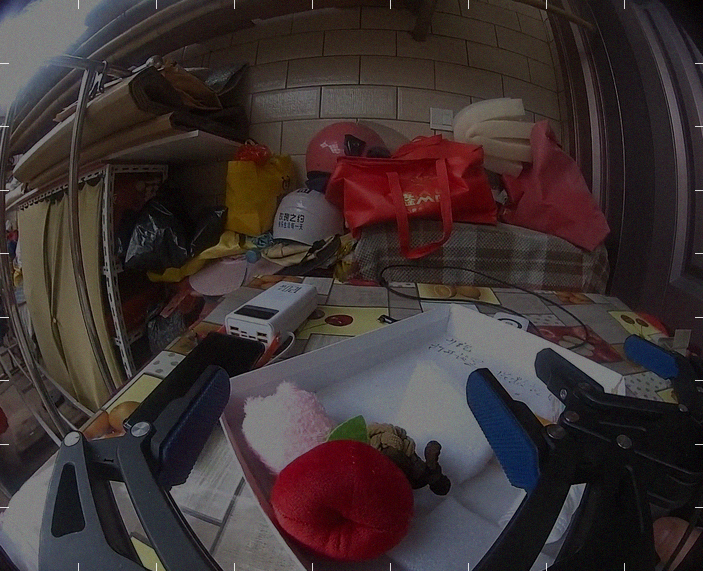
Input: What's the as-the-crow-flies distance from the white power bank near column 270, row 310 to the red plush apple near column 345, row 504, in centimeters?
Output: 26.3
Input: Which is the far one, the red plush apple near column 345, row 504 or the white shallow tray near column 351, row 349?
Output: white shallow tray
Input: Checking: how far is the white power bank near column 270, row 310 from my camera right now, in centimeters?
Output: 33.2
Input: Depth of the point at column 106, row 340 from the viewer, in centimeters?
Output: 65.0
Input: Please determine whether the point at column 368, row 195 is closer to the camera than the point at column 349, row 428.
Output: Nope.
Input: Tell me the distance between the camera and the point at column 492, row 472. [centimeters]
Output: 15.1
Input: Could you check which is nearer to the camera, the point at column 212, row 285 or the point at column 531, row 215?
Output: point at column 531, row 215
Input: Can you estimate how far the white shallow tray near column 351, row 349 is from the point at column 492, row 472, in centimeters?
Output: 16.5
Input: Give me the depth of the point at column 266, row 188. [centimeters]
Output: 74.0
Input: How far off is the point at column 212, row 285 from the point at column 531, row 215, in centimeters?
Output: 87.6
